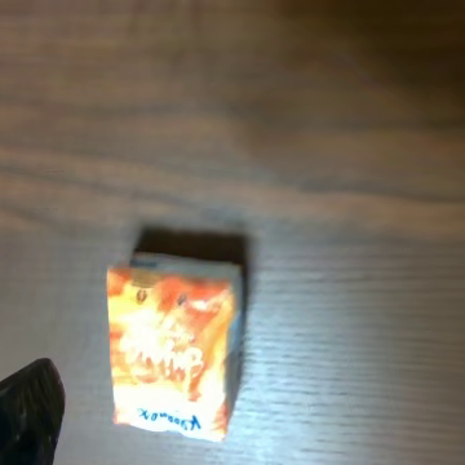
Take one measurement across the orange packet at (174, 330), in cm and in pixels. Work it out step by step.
Physical size ≈ 7.3 cm
Endpoints: (174, 257), (174, 430)
Apparent size = 430 - 257 = 173 px
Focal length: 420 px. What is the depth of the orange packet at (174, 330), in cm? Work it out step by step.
Distance = focal length × physical size / apparent size = 420 × 7.3 / 173 = 17.7 cm
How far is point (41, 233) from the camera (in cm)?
19.4
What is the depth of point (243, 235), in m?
0.18
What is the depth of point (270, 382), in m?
0.20
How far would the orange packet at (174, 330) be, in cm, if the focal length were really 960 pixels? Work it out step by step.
Distance = focal length × physical size / apparent size = 960 × 7.3 / 173 = 40.5 cm
